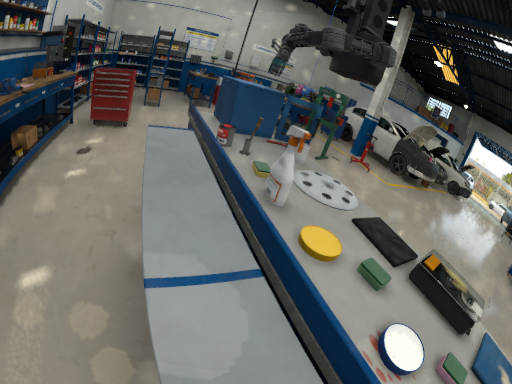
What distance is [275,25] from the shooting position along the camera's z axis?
293.71 inches

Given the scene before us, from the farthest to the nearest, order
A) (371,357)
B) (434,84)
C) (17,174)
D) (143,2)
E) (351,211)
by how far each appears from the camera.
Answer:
(434,84) > (143,2) > (17,174) > (351,211) > (371,357)

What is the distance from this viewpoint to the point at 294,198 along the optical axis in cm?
86.2

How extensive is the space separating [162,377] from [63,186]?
2.306m

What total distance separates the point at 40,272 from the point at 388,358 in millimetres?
1804

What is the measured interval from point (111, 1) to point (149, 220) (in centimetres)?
825.3

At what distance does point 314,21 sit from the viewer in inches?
307.21

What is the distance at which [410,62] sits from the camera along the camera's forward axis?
10.847 m

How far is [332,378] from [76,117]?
4.881 metres

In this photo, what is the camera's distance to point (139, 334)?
96.9 cm

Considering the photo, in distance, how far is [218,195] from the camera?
727mm

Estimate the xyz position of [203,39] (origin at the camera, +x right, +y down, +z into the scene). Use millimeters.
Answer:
(-1908, -5543, 6904)

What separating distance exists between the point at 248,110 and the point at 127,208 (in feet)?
4.411

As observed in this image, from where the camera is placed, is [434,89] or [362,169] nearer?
[362,169]

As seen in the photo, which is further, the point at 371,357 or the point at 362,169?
the point at 362,169

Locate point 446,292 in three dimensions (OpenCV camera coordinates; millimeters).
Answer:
(580, 306, 479)

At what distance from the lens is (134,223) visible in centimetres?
168.2

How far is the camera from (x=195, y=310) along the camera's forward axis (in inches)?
14.52

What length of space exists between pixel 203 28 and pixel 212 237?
8.756 metres

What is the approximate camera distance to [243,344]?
336 millimetres

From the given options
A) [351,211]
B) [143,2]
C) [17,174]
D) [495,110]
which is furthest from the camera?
[495,110]

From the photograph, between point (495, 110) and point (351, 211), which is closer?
point (351, 211)

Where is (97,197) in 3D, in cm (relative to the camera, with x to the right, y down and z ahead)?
(-146.6, 5.1, 176.9)
